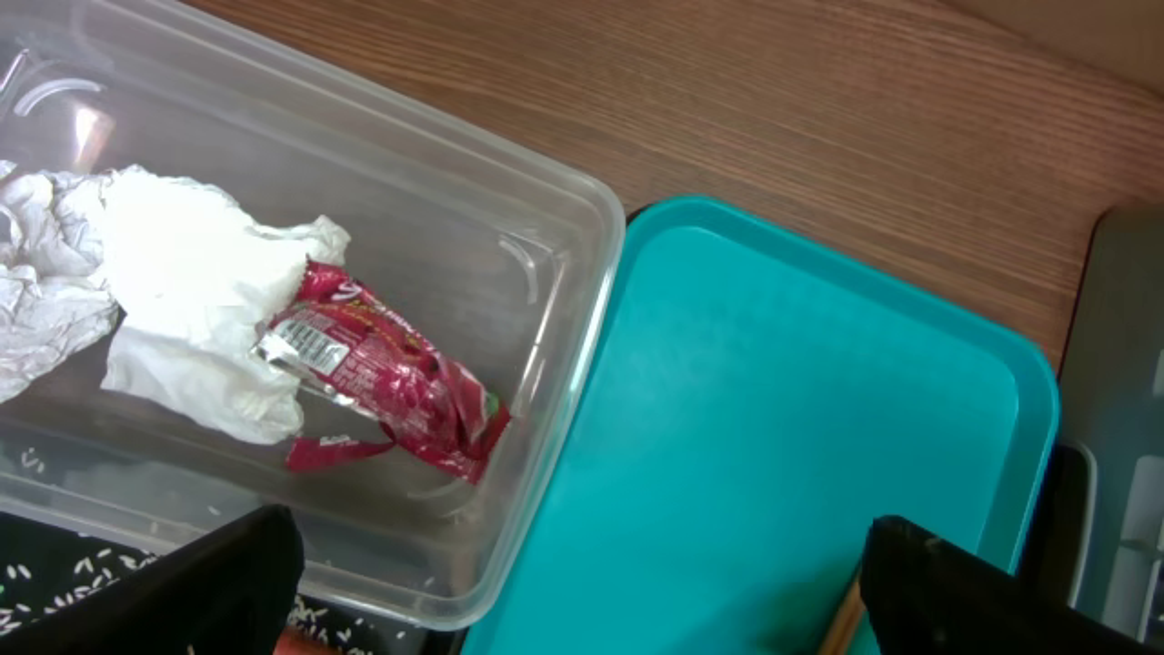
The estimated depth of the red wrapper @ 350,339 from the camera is 25.1 cm.
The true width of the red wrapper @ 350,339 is 4.2 cm.
